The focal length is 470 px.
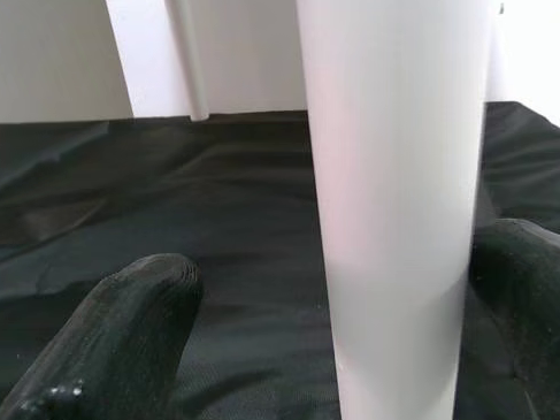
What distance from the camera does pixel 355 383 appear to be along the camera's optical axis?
10.3 cm

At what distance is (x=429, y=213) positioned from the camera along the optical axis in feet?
0.26

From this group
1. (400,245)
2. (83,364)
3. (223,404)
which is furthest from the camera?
(223,404)

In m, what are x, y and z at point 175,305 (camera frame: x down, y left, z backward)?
(0.017, 0.019, -0.083)

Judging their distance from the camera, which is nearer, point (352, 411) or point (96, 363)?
point (96, 363)

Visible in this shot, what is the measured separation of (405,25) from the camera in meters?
0.07

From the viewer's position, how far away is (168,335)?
8.0 centimetres

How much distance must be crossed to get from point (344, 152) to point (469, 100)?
0.073 feet

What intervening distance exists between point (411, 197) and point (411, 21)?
28mm

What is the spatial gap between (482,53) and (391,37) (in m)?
0.02

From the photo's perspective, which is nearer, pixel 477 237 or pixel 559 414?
pixel 559 414

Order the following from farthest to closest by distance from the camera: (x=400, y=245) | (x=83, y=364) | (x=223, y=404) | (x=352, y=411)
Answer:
(x=223, y=404) > (x=352, y=411) > (x=400, y=245) > (x=83, y=364)

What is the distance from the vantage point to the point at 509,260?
0.08 m

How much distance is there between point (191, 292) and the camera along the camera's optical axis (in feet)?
0.30

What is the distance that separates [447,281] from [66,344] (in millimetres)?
66

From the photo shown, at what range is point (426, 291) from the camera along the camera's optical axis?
0.283 feet

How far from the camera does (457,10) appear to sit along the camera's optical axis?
0.224 ft

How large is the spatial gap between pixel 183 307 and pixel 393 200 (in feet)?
0.14

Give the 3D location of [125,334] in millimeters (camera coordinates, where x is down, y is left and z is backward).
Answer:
(18, 23, -68)

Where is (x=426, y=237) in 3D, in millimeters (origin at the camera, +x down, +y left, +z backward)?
(5, -26, -81)

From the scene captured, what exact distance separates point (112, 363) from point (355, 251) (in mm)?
46

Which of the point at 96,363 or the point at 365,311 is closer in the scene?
the point at 96,363

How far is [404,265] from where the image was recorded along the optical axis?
0.08 meters
